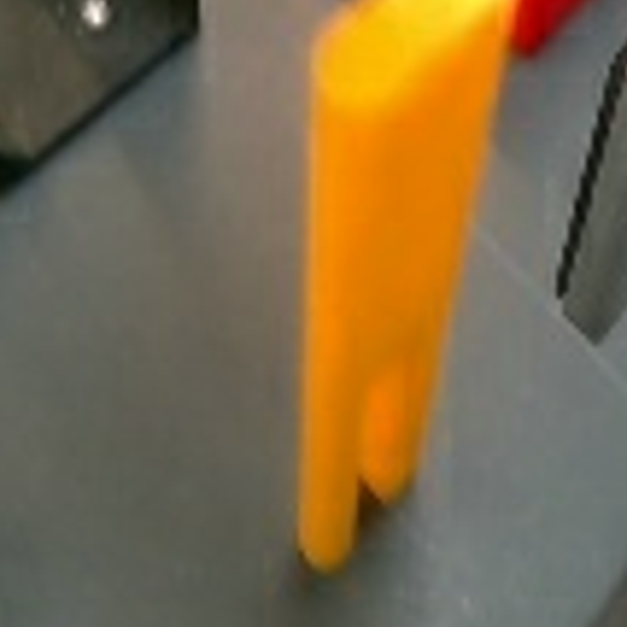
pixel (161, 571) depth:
27 cm
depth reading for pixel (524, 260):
31 cm
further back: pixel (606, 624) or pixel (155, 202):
pixel (155, 202)
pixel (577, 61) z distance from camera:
35 cm
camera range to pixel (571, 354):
30 cm
